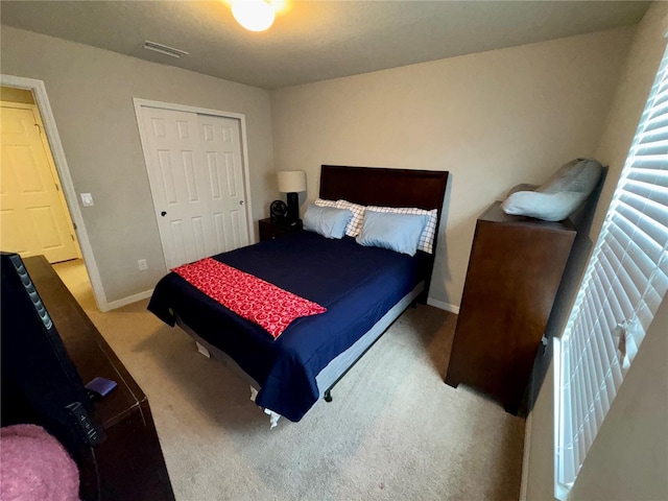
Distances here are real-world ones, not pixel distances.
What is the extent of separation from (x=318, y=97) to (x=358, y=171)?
39.3 inches

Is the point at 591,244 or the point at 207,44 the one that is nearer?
the point at 591,244

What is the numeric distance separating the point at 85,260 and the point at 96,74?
160 centimetres

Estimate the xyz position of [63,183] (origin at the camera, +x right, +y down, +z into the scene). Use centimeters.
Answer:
(-226, -56, 221)

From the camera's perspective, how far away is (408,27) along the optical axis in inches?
68.7

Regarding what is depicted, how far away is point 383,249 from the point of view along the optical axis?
95.3 inches

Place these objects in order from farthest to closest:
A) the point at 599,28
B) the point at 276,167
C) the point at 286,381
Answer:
1. the point at 276,167
2. the point at 599,28
3. the point at 286,381

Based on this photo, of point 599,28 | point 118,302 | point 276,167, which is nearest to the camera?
point 599,28

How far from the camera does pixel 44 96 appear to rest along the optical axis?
79.4 inches

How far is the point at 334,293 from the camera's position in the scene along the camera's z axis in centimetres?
172

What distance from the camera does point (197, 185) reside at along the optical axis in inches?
120

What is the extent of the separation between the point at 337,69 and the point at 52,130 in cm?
245

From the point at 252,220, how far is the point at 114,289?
1683 mm

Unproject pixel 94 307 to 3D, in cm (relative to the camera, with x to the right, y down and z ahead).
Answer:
(-240, 57, 265)

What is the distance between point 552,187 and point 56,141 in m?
3.48

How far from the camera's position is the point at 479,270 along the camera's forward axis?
1.51 m

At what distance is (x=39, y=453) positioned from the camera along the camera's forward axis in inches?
21.3

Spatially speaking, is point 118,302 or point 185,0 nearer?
point 185,0

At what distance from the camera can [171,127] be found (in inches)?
108

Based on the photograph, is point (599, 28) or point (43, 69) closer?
point (599, 28)

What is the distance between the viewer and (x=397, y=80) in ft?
8.21

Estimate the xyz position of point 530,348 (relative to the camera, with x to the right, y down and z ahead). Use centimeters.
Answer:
(112, 56, 150)

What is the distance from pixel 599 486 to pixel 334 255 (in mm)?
1901
